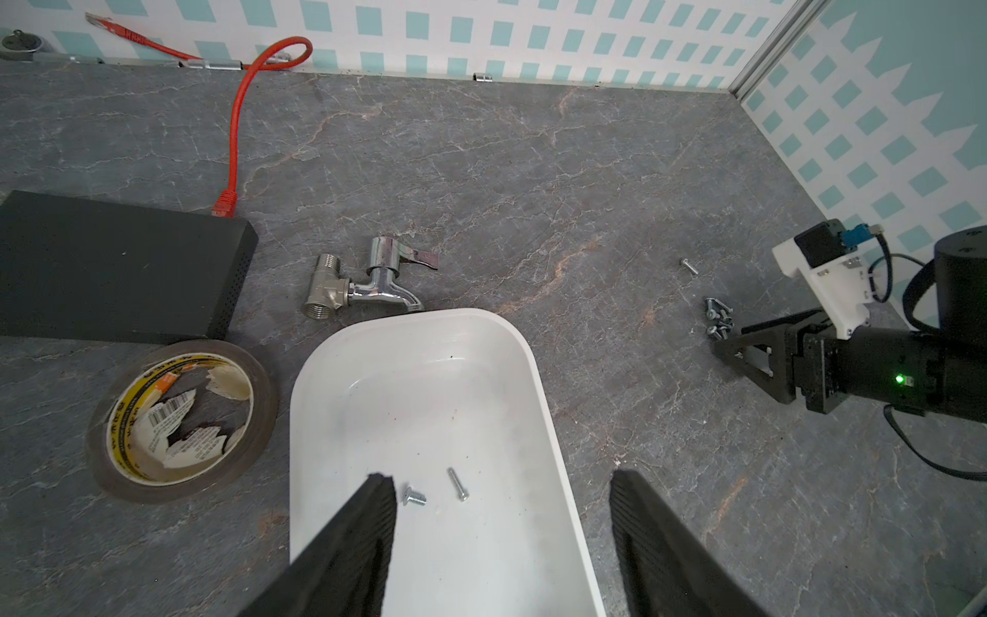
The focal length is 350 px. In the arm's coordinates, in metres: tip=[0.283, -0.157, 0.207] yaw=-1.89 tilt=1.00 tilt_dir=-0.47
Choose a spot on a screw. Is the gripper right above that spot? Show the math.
Screw: pixel (413, 495)
Spot straight below the gripper: (439, 503)
Error right in the image ≈ -0.020 m
Error up in the image ≈ 0.005 m
Image right, in the arm's axes = (cos(yaw), sin(yaw)) = (cos(-1.89), sin(-1.89)) = (-0.314, -0.949)
Image up, in the arm's axes = (-sin(yaw), cos(yaw)) = (0.949, -0.314)
Move = error right × image right + error up × image up = -0.020 × (-0.314, -0.949) + 0.005 × (0.949, -0.314) = (0.011, 0.017) m
Target = tip + move = (0.283, -0.157) + (0.011, 0.017) = (0.294, -0.140) m
Distance to move = √(0.011² + 0.017²) = 0.02025 m
Lined up (within 0.02 m)? 0.02025 ≥ 0.02, so no
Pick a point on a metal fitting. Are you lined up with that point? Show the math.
Metal fitting: pixel (327, 288)
Spot straight below the gripper: (439, 503)
Error right in the image ≈ -0.107 m
Error up in the image ≈ 0.148 m
Image right, in the arm's axes = (cos(yaw), sin(yaw)) = (cos(-1.89), sin(-1.89)) = (-0.314, -0.949)
Image up, in the arm's axes = (-sin(yaw), cos(yaw)) = (0.949, -0.314)
Move = error right × image right + error up × image up = -0.107 × (-0.314, -0.949) + 0.148 × (0.949, -0.314) = (0.174, 0.055) m
Target = tip + move = (0.283, -0.157) + (0.174, 0.055) = (0.457, -0.102) m
Distance to move = √(0.174² + 0.055²) = 0.182 m
Lined up (within 0.02 m)? 0.182 ≥ 0.02, so no
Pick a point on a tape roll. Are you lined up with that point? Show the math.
Tape roll: pixel (131, 476)
Spot straight below the gripper: (439, 503)
Error right in the image ≈ -0.191 m
Error up in the image ≈ 0.013 m
Image right, in the arm's axes = (cos(yaw), sin(yaw)) = (cos(-1.89), sin(-1.89)) = (-0.314, -0.949)
Image up, in the arm's axes = (-sin(yaw), cos(yaw)) = (0.949, -0.314)
Move = error right × image right + error up × image up = -0.191 × (-0.314, -0.949) + 0.013 × (0.949, -0.314) = (0.072, 0.177) m
Target = tip + move = (0.283, -0.157) + (0.072, 0.177) = (0.355, 0.020) m
Distance to move = √(0.072² + 0.177²) = 0.191 m
Lined up (within 0.02 m)? 0.191 ≥ 0.02, so no
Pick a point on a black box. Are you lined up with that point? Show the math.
Black box: pixel (108, 271)
Spot straight below the gripper: (439, 503)
Error right in the image ≈ -0.254 m
Error up in the image ≈ 0.138 m
Image right, in the arm's axes = (cos(yaw), sin(yaw)) = (cos(-1.89), sin(-1.89)) = (-0.314, -0.949)
Image up, in the arm's axes = (-sin(yaw), cos(yaw)) = (0.949, -0.314)
Move = error right × image right + error up × image up = -0.254 × (-0.314, -0.949) + 0.138 × (0.949, -0.314) = (0.211, 0.198) m
Target = tip + move = (0.283, -0.157) + (0.211, 0.198) = (0.494, 0.041) m
Distance to move = √(0.211² + 0.198²) = 0.289 m
Lined up (within 0.02 m)? 0.289 ≥ 0.02, so no
